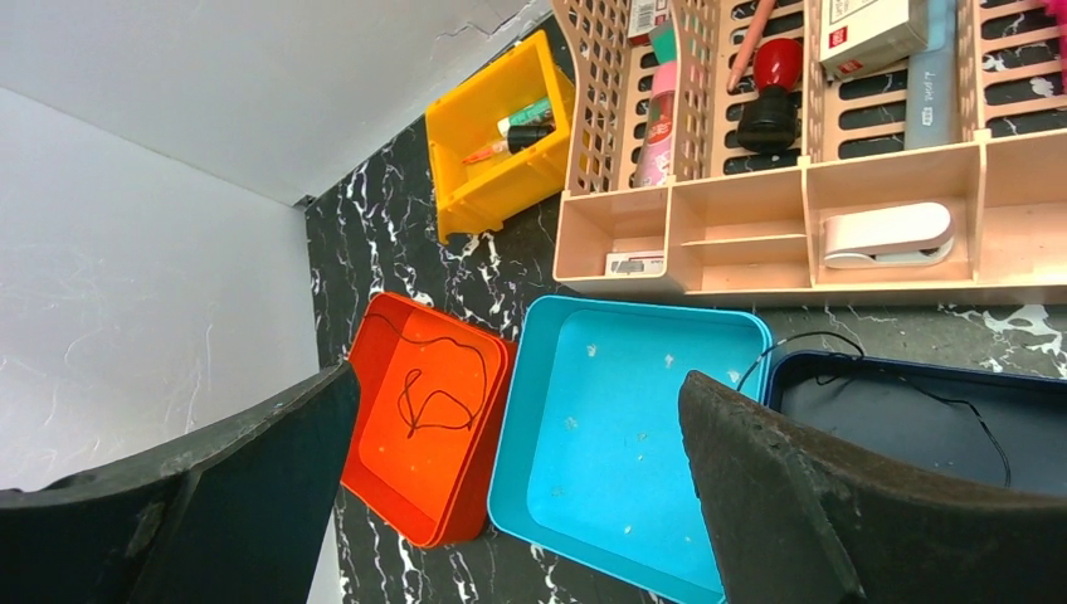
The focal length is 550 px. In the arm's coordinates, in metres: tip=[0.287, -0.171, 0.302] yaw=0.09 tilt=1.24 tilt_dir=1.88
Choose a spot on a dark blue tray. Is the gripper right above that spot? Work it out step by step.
Dark blue tray: at (865, 408)
Going straight down, the gripper lands at: (740, 433)
Offset right in the image: about 0.077 m
Offset up in the image: about 0.012 m
Image right, in the arm's axes = (cos(yaw), sin(yaw)) = (cos(0.09), sin(0.09)) = (0.996, 0.090)
Image up, in the arm's axes = (-sin(yaw), cos(yaw)) = (-0.090, 0.996)
Move = offset right * image right + offset up * image up = 0.077 * (0.996, 0.090) + 0.012 * (-0.090, 0.996) = (0.076, 0.019) m
Target = tip + move = (0.287, -0.171) + (0.076, 0.019) = (0.363, -0.152) m
Length of the move = sqrt(0.076^2 + 0.019^2) = 0.078 m
Lined up (within 0.02 m)? 0.078 >= 0.02, so no
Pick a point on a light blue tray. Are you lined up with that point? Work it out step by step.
Light blue tray: at (590, 491)
Going straight down, the gripper lands at: (740, 433)
Offset right in the image: about -0.118 m
Offset up in the image: about -0.040 m
Image right, in the arm's axes = (cos(yaw), sin(yaw)) = (cos(0.09), sin(0.09)) = (0.996, 0.090)
Image up, in the arm's axes = (-sin(yaw), cos(yaw)) = (-0.090, 0.996)
Move = offset right * image right + offset up * image up = -0.118 * (0.996, 0.090) + (-0.040) * (-0.090, 0.996) = (-0.114, -0.050) m
Target = tip + move = (0.287, -0.171) + (-0.114, -0.050) = (0.173, -0.221) m
Length of the move = sqrt((-0.114)^2 + (-0.050)^2) = 0.124 m
Lined up (within 0.02 m)? 0.124 >= 0.02, so no
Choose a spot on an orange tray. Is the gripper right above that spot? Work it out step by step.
Orange tray: at (432, 364)
Going straight down, the gripper lands at: (740, 433)
Offset right in the image: about -0.290 m
Offset up in the image: about 0.080 m
Image right, in the arm's axes = (cos(yaw), sin(yaw)) = (cos(0.09), sin(0.09)) = (0.996, 0.090)
Image up, in the arm's axes = (-sin(yaw), cos(yaw)) = (-0.090, 0.996)
Move = offset right * image right + offset up * image up = -0.290 * (0.996, 0.090) + 0.080 * (-0.090, 0.996) = (-0.296, 0.054) m
Target = tip + move = (0.287, -0.171) + (-0.296, 0.054) = (-0.009, -0.117) m
Length of the move = sqrt((-0.296)^2 + 0.054^2) = 0.301 m
Lined up (within 0.02 m)? 0.301 >= 0.02, so no
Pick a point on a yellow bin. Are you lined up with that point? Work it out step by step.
Yellow bin: at (487, 189)
Going straight down, the gripper lands at: (740, 433)
Offset right in the image: about -0.177 m
Offset up in the image: about 0.214 m
Image right, in the arm's axes = (cos(yaw), sin(yaw)) = (cos(0.09), sin(0.09)) = (0.996, 0.090)
Image up, in the arm's axes = (-sin(yaw), cos(yaw)) = (-0.090, 0.996)
Move = offset right * image right + offset up * image up = -0.177 * (0.996, 0.090) + 0.214 * (-0.090, 0.996) = (-0.196, 0.197) m
Target = tip + move = (0.287, -0.171) + (-0.196, 0.197) = (0.091, 0.026) m
Length of the move = sqrt((-0.196)^2 + 0.197^2) = 0.278 m
Lined up (within 0.02 m)? 0.278 >= 0.02, so no
